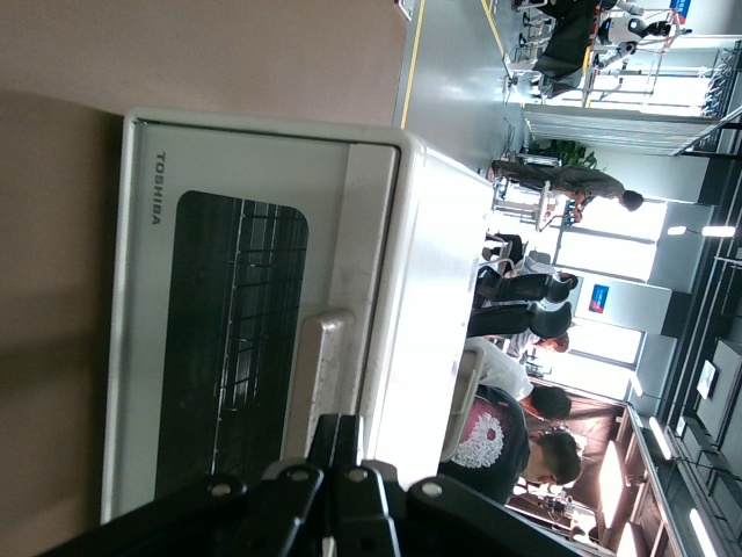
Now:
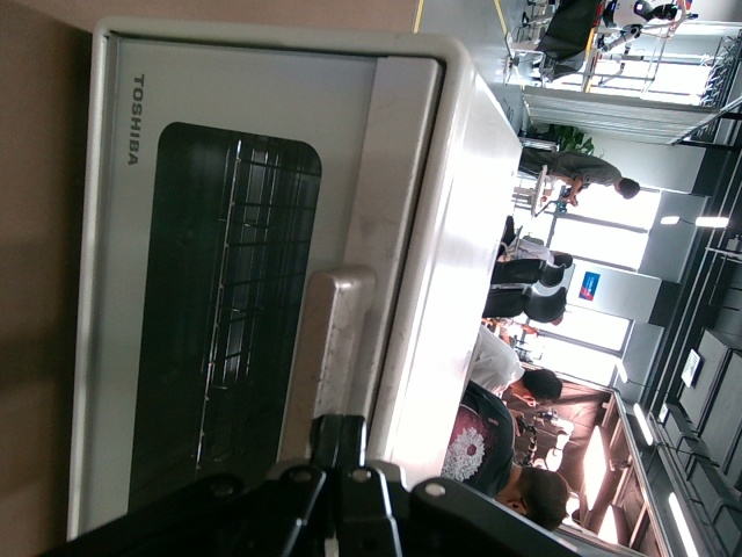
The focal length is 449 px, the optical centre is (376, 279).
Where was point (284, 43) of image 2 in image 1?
[277, 131]
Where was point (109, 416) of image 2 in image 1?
[137, 436]
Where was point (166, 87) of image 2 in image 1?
[183, 162]
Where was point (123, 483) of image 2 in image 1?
[149, 495]
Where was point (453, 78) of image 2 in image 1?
[407, 161]
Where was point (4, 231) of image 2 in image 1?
[51, 282]
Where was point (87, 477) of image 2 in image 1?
[118, 491]
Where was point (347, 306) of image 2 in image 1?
[332, 343]
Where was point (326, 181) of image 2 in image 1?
[312, 240]
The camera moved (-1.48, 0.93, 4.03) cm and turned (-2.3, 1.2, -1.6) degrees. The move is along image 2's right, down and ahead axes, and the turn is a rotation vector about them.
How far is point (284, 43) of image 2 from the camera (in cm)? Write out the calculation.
Match in image 1: (277, 131)
Lens distortion: small
Without the rotation = (277, 131) rotated by (2.3, -1.2, 1.6) degrees = (270, 107)
Disparity in y = 107 - 43 = 64 px
Pixels from centre = 107 - 279 = -172 px
Depth = (focal length * move down - pixels from centre * move ahead) / disparity = (449 * 0.93 - (-172) * 4.03) / 64 = (417.57 - (-693.16)) / 64 = 1110.73 / 64 = 17.4 cm
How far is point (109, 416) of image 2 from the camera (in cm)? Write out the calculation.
Match in image 1: (137, 436)
Lens distortion: small
Without the rotation = (137, 436) rotated by (2.3, -1.2, 1.6) degrees = (124, 411)
Disparity in x = 124 - 109 = 15 px
Pixels from centre = 124 - 376 = -252 px
Depth = (focal length * move right - pixels from centre * move ahead) / disparity = (449 * (-1.48) - (-252) * 4.03) / 15 = (-664.52 - (-1015.56)) / 15 = 351.04 / 15 = 23.4 cm
